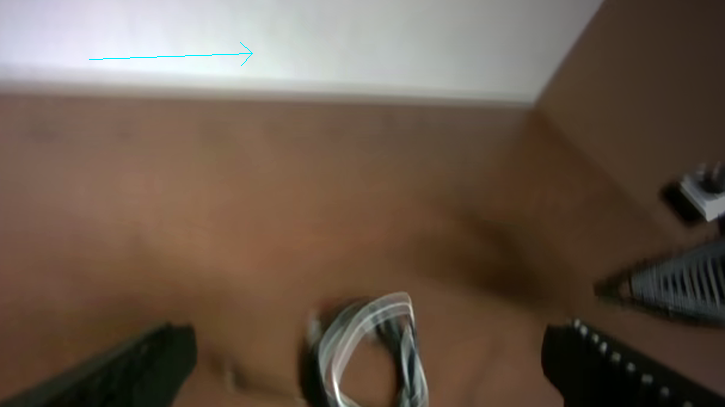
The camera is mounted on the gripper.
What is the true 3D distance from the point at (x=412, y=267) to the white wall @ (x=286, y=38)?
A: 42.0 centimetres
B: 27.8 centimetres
A

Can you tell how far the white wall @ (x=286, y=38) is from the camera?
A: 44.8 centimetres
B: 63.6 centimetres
B

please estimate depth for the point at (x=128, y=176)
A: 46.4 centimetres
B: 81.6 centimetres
A

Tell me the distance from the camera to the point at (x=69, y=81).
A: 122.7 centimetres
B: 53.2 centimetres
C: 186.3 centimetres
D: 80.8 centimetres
B

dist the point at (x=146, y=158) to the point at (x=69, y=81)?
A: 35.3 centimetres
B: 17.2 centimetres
B

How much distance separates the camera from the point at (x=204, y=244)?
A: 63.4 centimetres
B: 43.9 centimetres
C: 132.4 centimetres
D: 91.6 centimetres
B

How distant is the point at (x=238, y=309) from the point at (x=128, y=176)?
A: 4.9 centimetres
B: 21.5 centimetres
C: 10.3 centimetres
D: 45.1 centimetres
B

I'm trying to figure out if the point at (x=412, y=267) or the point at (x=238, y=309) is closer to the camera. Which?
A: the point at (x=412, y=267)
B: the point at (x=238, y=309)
B

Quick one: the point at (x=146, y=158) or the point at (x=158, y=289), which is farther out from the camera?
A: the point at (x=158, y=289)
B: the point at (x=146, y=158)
B

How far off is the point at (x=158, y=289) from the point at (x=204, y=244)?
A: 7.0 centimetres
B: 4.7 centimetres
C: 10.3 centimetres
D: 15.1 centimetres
A

